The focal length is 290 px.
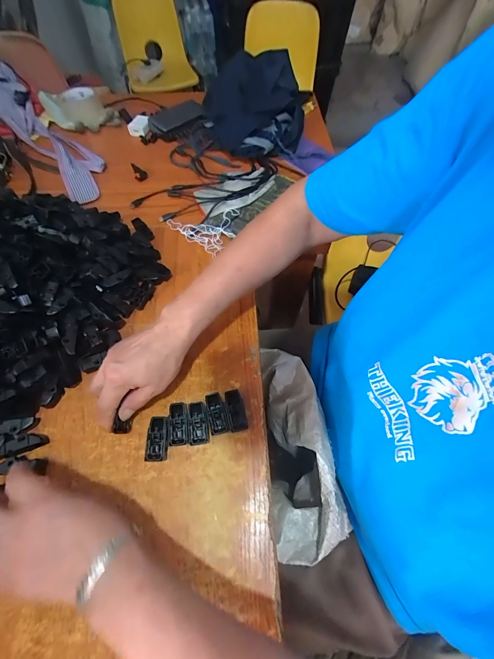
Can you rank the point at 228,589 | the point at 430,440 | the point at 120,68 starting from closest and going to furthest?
the point at 430,440
the point at 228,589
the point at 120,68

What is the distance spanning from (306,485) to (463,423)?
322mm

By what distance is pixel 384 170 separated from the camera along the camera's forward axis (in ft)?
0.844

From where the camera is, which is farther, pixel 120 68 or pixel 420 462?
pixel 120 68

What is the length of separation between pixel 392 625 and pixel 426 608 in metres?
0.204

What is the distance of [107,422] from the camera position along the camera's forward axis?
1.089 feet

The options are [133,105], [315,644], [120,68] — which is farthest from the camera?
[120,68]

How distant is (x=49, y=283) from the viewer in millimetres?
391

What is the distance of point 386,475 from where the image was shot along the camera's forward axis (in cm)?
25.4

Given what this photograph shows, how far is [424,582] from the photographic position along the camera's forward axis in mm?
199

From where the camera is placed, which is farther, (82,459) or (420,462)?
(82,459)

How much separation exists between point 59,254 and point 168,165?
1.083 feet

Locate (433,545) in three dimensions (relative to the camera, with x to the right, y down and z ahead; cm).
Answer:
(12.8, 14.8, 19.8)

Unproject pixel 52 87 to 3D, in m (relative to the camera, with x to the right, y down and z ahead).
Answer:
(-0.820, -1.020, 1.215)

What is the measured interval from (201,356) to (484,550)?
323 millimetres

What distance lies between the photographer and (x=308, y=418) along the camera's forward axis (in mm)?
408

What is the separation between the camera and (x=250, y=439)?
35.5cm

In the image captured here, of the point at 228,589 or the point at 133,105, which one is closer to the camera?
the point at 228,589

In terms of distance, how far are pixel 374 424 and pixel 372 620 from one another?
24.6cm

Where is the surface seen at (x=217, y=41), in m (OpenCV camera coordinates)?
(-0.212, -2.083, 2.085)

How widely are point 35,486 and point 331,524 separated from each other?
1.037 feet

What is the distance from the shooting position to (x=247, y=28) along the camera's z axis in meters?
1.333

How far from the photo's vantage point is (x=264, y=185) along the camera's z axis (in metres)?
0.552
